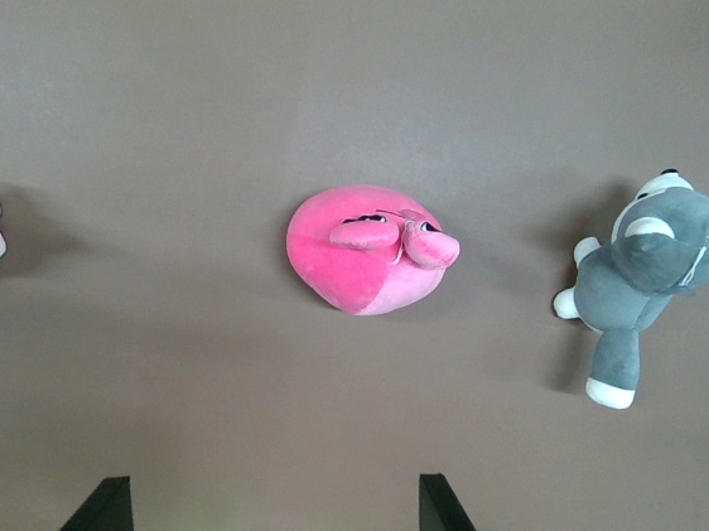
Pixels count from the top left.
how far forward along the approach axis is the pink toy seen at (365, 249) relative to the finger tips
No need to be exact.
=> 34 centimeters in the pointing direction.
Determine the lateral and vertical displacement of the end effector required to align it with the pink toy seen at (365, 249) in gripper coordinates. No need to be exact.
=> You'd move 7 centimeters to the right and 8 centimeters up.
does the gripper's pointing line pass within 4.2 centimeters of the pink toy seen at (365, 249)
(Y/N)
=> N.
